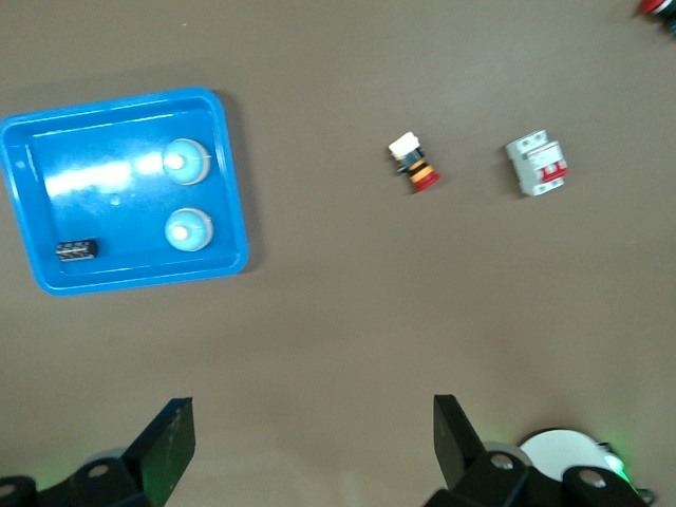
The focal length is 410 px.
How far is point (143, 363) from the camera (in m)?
0.66
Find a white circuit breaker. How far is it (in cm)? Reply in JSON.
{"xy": [539, 161], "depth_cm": 50.8}
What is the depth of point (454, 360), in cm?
63.6
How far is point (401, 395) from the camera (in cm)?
65.2
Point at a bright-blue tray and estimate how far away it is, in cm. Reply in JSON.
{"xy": [86, 176], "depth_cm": 60.3}
